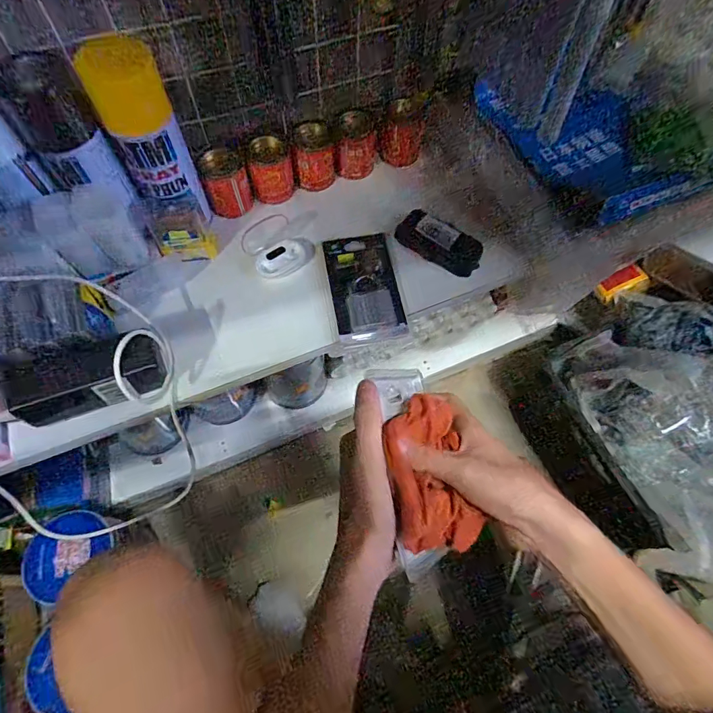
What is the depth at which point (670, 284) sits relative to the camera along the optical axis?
0.684m

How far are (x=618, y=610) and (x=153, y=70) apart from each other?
1.925 feet

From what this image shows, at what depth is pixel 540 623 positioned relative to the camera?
37.9 cm

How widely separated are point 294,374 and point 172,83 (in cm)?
43.5

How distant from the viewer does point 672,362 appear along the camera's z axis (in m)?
0.617

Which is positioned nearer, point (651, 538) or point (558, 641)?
point (558, 641)

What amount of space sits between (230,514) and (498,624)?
48.0 cm

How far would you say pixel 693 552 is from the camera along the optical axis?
528 millimetres

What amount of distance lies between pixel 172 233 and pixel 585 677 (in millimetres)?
583

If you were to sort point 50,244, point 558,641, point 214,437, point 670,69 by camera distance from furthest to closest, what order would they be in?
1. point 214,437
2. point 670,69
3. point 50,244
4. point 558,641

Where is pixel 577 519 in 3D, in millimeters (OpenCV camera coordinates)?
(155, 114, 303)

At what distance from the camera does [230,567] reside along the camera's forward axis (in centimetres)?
69.3

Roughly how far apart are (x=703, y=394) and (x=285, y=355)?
62.1cm

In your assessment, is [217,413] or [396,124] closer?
[396,124]

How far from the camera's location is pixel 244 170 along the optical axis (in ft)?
1.755

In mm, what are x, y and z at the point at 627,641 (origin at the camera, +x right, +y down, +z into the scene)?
(185, 195, 296)

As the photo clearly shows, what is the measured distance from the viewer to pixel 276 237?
53.7 cm

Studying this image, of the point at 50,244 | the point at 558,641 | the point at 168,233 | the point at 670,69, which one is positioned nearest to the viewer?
the point at 558,641

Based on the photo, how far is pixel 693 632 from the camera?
28.7 centimetres

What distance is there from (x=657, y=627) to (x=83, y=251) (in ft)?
1.968

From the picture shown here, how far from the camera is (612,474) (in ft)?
2.027

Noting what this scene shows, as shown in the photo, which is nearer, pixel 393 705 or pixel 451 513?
pixel 451 513

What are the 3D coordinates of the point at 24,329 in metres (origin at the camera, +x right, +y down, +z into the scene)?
(-0.330, -0.027, 0.430)
